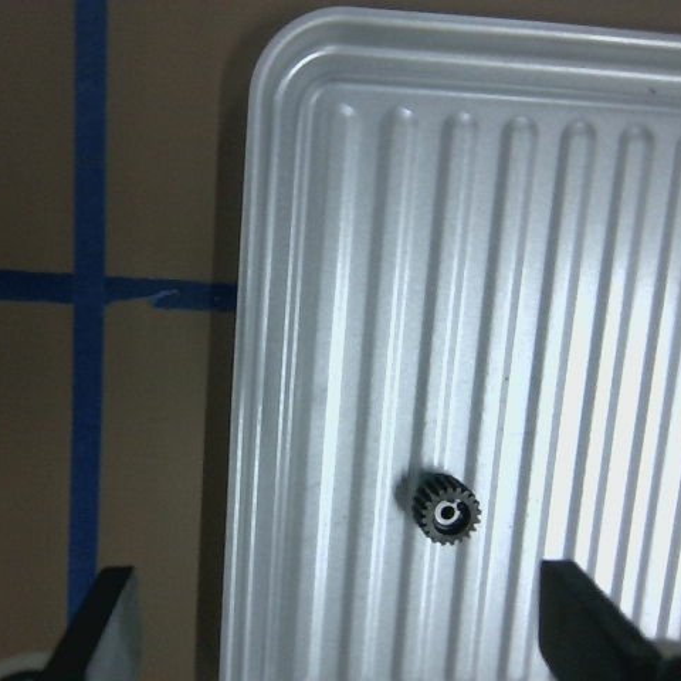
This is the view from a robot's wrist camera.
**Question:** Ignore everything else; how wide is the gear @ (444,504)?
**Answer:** 2.2 cm

